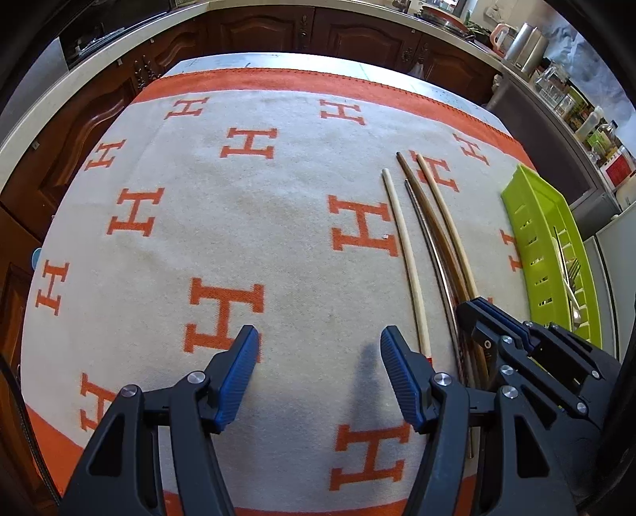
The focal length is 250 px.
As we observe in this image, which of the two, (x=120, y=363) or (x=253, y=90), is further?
(x=253, y=90)

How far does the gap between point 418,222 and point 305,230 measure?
0.294 ft

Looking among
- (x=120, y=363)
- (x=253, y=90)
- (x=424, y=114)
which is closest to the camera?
(x=120, y=363)

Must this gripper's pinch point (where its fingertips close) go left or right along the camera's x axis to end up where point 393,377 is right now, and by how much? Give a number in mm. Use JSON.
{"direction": "right", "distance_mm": 34}

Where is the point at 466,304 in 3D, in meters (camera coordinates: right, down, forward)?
(0.100, 0.024, 0.140)

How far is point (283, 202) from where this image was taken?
0.167 meters

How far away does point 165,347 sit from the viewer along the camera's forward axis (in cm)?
11.9

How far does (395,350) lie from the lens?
9.7cm

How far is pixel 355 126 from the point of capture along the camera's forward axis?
0.215 metres

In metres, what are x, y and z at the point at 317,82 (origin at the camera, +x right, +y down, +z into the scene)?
(0.001, -0.243, 0.249)

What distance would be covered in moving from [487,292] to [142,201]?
0.940 ft

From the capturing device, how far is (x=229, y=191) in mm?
165

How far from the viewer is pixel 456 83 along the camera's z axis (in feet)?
2.080

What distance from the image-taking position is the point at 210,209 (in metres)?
0.157

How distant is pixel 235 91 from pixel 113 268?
9.25 inches

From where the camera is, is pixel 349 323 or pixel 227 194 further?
pixel 227 194

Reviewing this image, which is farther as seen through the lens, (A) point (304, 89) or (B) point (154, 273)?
(A) point (304, 89)

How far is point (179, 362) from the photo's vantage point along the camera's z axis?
0.386 ft

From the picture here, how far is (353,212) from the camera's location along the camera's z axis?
0.172m

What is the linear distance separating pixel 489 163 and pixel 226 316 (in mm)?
342

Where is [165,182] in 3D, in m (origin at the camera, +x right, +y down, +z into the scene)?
(-0.122, -0.070, 0.162)

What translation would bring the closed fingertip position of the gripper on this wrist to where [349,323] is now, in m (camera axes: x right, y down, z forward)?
(0.020, -0.003, 0.010)

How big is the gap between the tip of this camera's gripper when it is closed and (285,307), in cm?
2.4

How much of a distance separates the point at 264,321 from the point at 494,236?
0.216 m

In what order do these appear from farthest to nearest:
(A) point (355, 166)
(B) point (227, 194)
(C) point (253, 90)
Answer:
(C) point (253, 90), (A) point (355, 166), (B) point (227, 194)

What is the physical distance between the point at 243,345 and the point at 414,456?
127 millimetres

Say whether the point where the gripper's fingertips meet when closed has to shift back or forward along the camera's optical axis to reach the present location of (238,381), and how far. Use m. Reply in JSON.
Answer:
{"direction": "back", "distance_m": 0.044}
